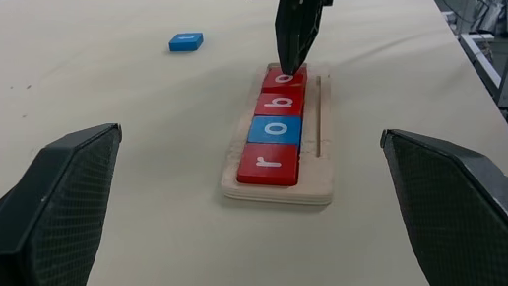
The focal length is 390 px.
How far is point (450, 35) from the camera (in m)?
0.39
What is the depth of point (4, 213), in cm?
6.1
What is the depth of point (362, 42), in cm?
39.5
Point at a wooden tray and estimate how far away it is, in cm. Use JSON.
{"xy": [317, 175], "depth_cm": 22.4}
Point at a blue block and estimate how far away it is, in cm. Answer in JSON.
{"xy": [186, 40], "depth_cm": 42.8}
